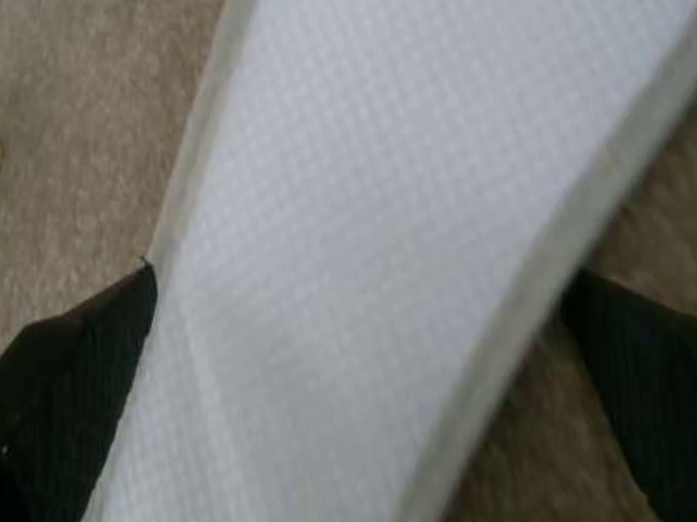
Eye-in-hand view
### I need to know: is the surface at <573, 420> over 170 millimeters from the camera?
nope

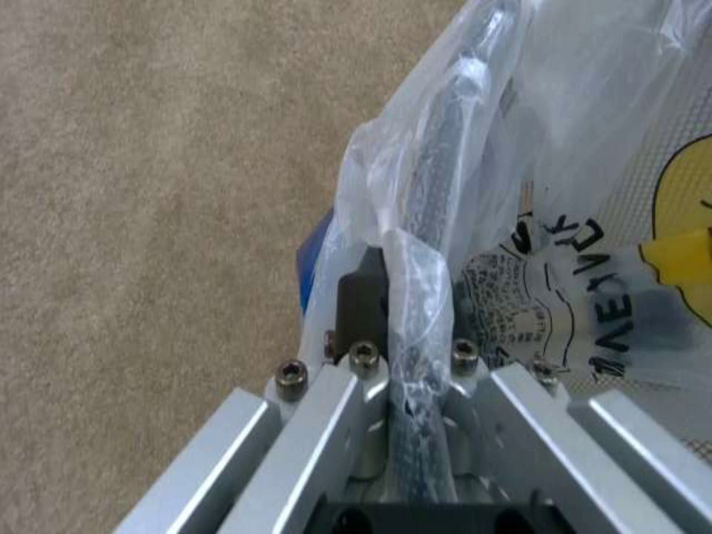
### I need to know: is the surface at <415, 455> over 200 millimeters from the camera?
nope

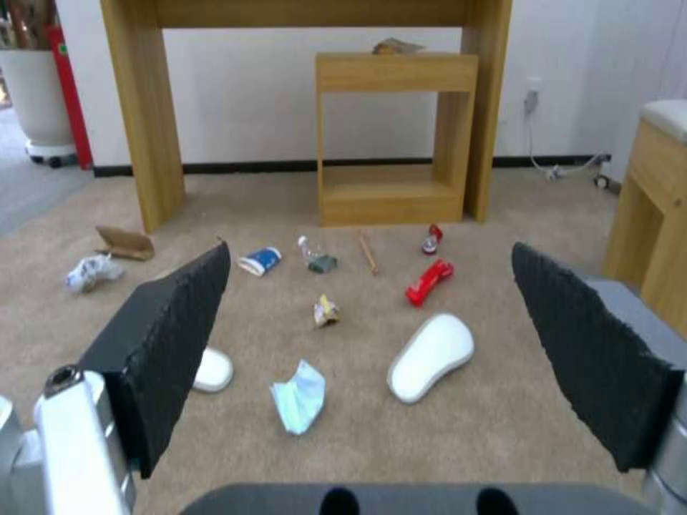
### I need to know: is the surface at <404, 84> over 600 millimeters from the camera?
yep

